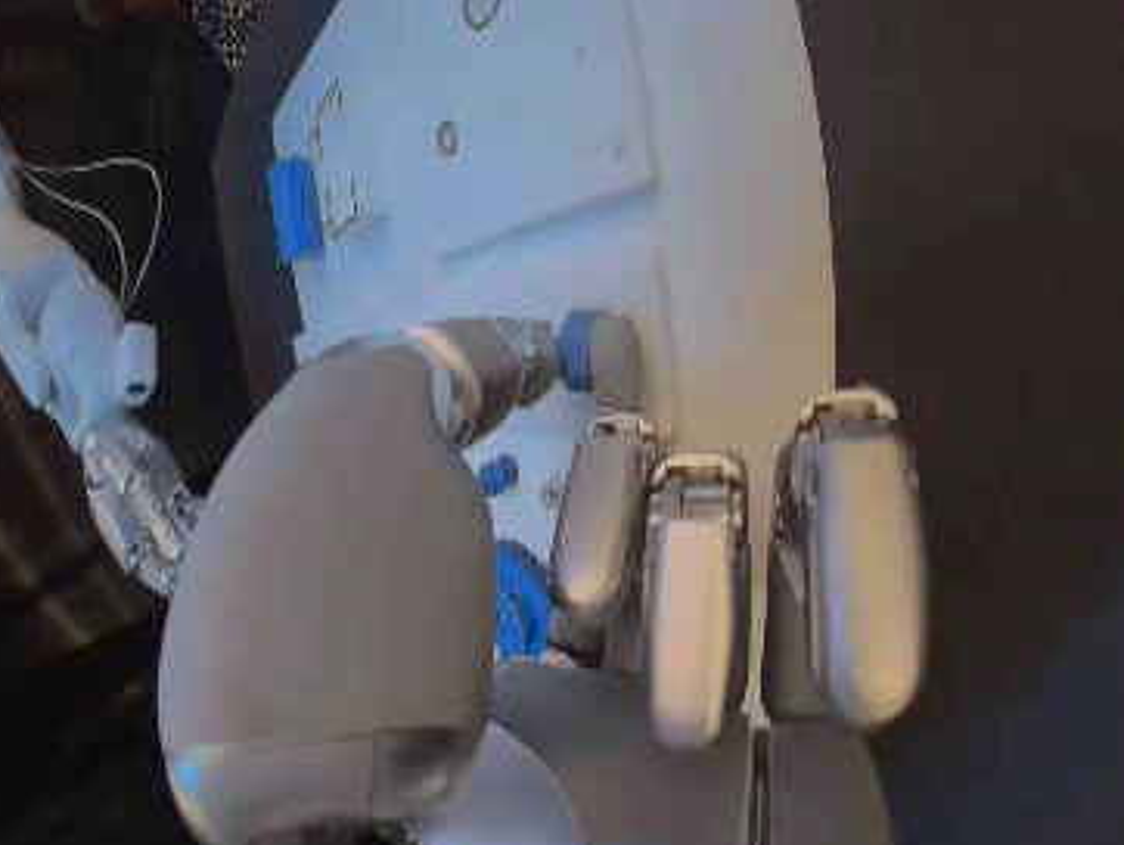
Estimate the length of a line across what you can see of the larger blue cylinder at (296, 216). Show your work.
True size ≈ 5.8 cm
Endpoints: (291, 160), (301, 259)
Size in the image = sqrt((301 - 291)^2 + (259 - 160)^2) = 100 px
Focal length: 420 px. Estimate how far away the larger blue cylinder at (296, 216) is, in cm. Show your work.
Depth = focal length * true size / size in the image = 420 * 5.8 / 100 = 24.4 cm
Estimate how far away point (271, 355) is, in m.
0.443
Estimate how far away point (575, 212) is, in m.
0.143
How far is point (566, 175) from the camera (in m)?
0.138
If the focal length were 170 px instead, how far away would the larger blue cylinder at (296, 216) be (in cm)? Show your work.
Depth = focal length * true size / size in the image = 170 * 5.8 / 100 = 9.9 cm
